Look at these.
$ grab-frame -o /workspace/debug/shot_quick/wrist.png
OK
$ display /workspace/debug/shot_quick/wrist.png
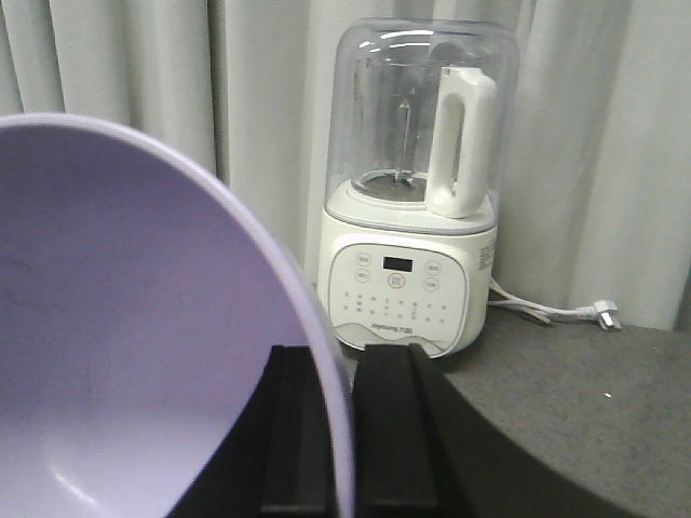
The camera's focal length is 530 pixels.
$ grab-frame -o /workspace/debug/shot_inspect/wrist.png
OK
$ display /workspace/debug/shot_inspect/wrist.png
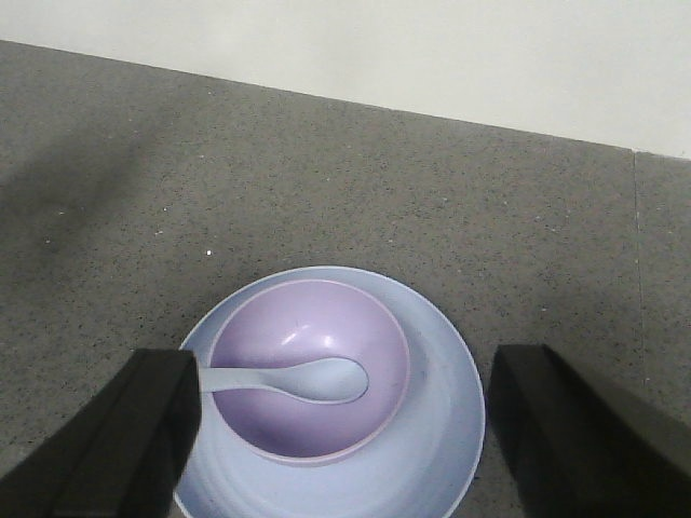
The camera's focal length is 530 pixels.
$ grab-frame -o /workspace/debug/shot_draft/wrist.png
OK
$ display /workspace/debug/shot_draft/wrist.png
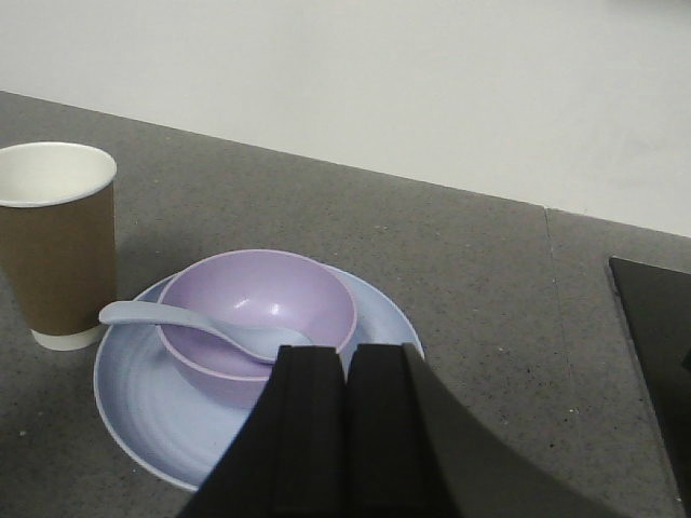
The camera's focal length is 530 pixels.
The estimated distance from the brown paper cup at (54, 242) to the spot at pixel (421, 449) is 32.3 cm.
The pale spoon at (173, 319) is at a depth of 33.2 cm.
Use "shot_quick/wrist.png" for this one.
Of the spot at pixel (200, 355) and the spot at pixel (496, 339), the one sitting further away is the spot at pixel (496, 339).
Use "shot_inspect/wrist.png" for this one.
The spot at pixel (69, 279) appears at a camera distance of 46.9 cm.
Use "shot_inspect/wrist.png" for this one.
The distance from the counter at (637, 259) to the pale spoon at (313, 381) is 31.3 cm.
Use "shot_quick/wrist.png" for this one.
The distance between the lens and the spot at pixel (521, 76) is 65.1 cm.
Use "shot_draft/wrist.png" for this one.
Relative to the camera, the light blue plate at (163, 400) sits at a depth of 34.8 cm.
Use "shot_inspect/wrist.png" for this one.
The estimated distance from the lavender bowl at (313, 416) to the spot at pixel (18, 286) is 29.1 cm.
